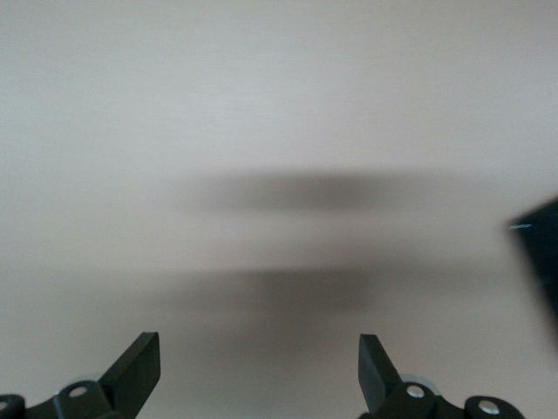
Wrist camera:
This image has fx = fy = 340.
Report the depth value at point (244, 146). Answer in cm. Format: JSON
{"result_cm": 25.8}

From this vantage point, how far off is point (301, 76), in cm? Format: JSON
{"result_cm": 24.8}

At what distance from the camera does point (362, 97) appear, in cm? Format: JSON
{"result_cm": 25.1}

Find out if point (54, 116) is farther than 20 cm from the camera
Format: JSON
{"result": true}

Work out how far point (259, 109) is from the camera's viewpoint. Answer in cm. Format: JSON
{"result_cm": 25.3}

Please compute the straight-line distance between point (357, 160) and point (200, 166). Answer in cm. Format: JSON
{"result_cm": 12.1}

